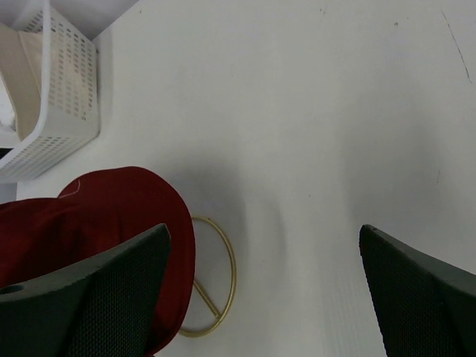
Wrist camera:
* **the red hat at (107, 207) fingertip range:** 0.137 meters.
